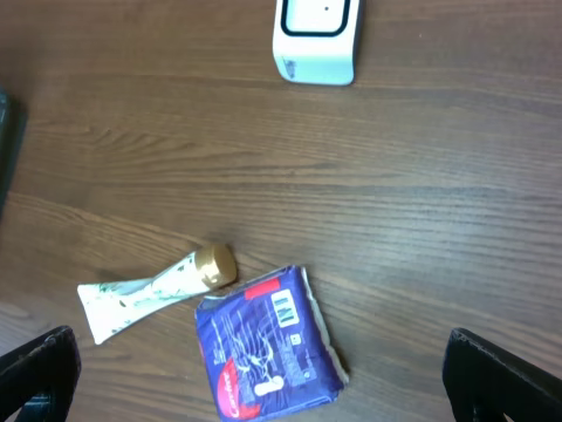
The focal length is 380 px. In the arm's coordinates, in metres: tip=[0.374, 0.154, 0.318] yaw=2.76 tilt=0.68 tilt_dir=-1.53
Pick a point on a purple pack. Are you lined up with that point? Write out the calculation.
Purple pack: pixel (276, 374)
Where the gripper would land if lowered vertically: (356, 296)
Gap right in the image: about -0.070 m
Gap up in the image: about -0.071 m
Image right, in the arm's axes = (cos(yaw), sin(yaw)) = (cos(2.76), sin(2.76)) = (-0.928, 0.372)
Image up, in the arm's axes = (-sin(yaw), cos(yaw)) = (-0.372, -0.928)
Move = gap right * image right + gap up * image up = -0.070 * (-0.928, 0.372) + (-0.071) * (-0.372, -0.928) = (0.091, 0.040) m
Goal = tip + move = (0.374, 0.154) + (0.091, 0.040) = (0.465, 0.194) m
Length of the move = sqrt(0.091^2 + 0.040^2) = 0.099 m
Lined up (within 0.02 m)? 0.099 >= 0.02, so no
